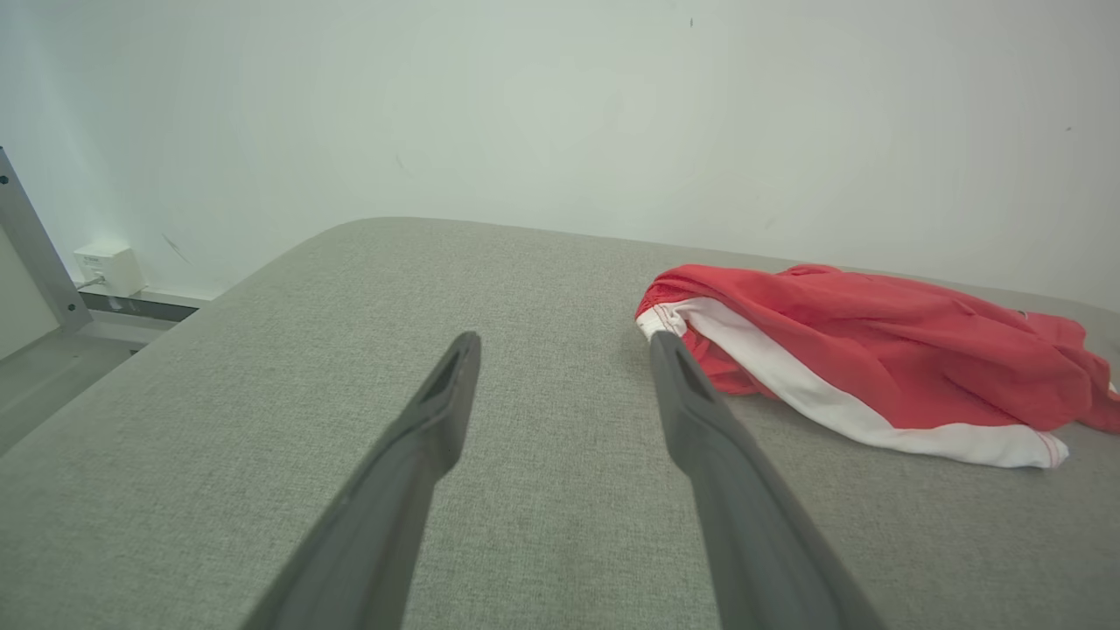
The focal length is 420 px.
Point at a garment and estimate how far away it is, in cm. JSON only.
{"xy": [934, 373], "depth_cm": 25.9}
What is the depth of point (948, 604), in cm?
18.2
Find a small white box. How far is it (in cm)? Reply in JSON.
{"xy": [107, 261], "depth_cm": 72.5}
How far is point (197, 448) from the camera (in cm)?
21.9
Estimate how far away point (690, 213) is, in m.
0.65
